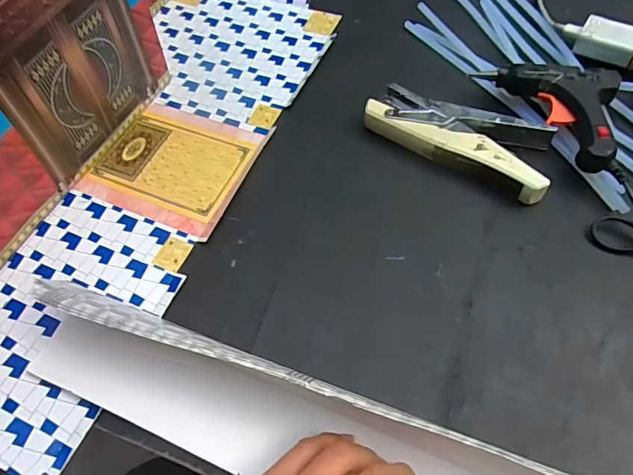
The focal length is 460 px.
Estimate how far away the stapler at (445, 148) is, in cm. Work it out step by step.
Opposite edges: (367, 100), (550, 185)
Real size ≈ 18.3 cm
Size in the image = √((550 − 367)² + (185 − 100)²) = 202 px
Distance = focal length × real size ÷ size in the image = 460 × 18.3 ÷ 202 = 41.7 cm
